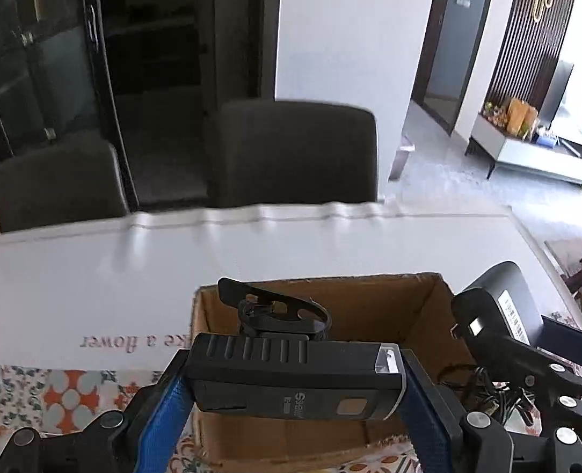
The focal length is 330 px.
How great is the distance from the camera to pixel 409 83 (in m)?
1.28

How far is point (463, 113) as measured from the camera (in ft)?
8.02

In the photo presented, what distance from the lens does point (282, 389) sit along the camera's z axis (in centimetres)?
9.1

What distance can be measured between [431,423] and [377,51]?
55.11 inches

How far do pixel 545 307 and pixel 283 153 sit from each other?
62.3 cm

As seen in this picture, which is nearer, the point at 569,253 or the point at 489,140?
the point at 569,253

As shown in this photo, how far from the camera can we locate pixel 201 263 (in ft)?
1.61

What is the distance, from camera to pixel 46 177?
540 millimetres

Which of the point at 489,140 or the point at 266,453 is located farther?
the point at 489,140

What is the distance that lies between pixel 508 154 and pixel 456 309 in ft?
8.31

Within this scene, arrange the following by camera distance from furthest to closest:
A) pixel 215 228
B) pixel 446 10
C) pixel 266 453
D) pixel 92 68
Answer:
1. pixel 446 10
2. pixel 92 68
3. pixel 215 228
4. pixel 266 453

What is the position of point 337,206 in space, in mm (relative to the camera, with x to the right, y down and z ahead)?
(86, -55, 602)

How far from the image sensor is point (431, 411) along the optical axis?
0.08m

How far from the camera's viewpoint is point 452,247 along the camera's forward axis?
0.56 m

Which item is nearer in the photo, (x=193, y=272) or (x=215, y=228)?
(x=193, y=272)

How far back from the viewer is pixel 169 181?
1.84m

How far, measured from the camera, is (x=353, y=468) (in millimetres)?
291

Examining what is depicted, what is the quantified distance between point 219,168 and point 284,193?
156 millimetres

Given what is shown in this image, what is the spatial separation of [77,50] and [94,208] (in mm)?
1035

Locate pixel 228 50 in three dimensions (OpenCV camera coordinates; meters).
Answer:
(-0.273, -0.828, 1.274)

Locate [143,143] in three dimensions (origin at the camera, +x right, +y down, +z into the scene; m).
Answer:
(-1.068, -0.702, 2.180)

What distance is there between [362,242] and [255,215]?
7.44 inches

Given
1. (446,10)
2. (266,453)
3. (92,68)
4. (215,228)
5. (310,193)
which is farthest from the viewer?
(446,10)
